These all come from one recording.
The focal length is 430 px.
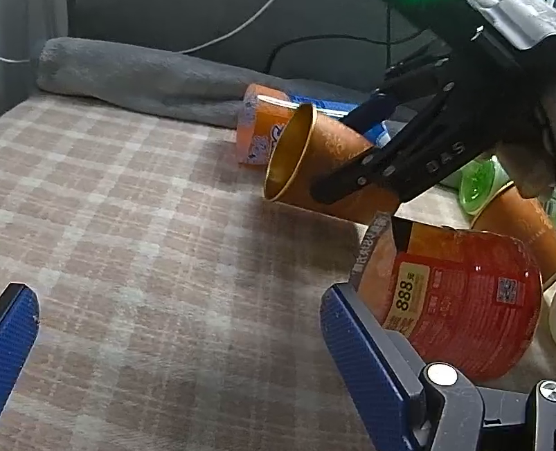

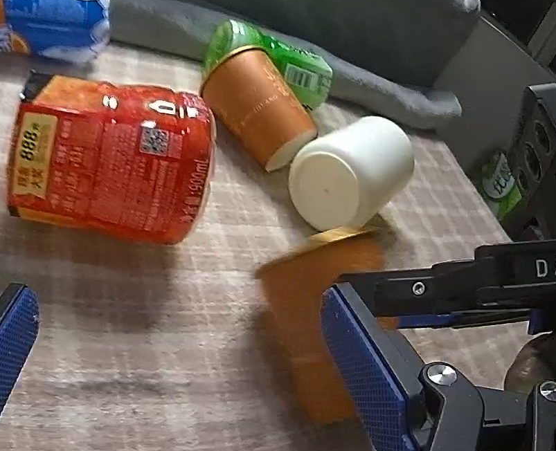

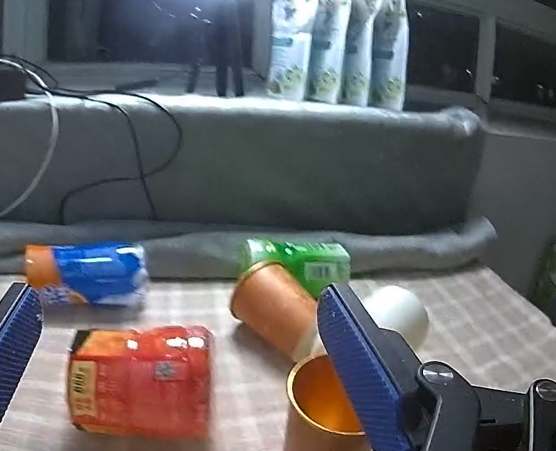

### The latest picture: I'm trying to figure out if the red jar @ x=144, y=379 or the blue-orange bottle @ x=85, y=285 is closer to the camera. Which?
red jar

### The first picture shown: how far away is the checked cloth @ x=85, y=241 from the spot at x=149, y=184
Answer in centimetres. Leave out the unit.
7.5

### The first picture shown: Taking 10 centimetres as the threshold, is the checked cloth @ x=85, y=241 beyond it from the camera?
Yes

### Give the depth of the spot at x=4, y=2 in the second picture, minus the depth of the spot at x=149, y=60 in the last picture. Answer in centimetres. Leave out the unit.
-94.0

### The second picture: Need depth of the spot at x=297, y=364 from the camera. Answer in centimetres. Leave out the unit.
20.8

